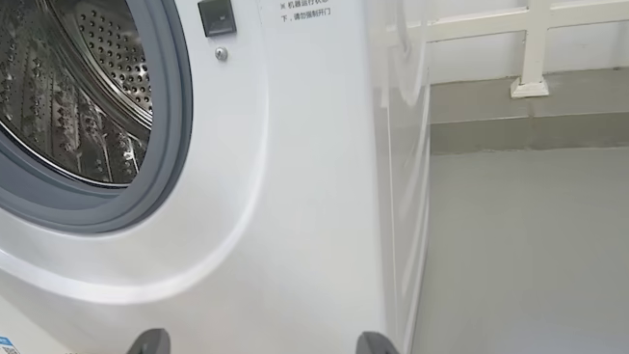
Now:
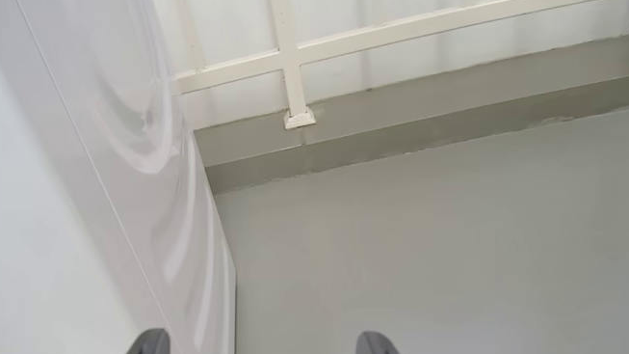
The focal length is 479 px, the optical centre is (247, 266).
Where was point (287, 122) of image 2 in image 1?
[514, 91]
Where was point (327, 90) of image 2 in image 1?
[566, 61]
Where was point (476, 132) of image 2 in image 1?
out of view
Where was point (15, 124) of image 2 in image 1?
[355, 27]
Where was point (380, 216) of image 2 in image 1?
[608, 211]
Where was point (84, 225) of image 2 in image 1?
[377, 141]
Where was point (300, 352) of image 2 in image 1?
[492, 332]
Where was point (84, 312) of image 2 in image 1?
[343, 228]
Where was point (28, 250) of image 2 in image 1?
[316, 156]
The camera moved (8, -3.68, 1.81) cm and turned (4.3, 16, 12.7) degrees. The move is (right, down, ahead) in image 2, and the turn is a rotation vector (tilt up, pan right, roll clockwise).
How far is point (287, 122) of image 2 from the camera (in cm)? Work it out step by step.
Match in image 1: (514, 91)
Lens distortion: small
Without the rotation = (514, 91) rotated by (-4.3, -16, -12.7) degrees = (321, 111)
Disparity in x = 321 − 287 = 34 px
Pixels from centre = 321 − 247 = 74 px
Depth = (focal length × move right − pixels from centre × move ahead) / disparity = (479 × 8 − 74 × 1.81) / 34 = (3832 − 133.94) / 34 = 3698.06 / 34 = 108.8 cm
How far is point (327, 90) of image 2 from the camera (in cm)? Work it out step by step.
Match in image 1: (566, 61)
Lens distortion: too large to triangulate
Depth by eye ≈ 117.7 cm
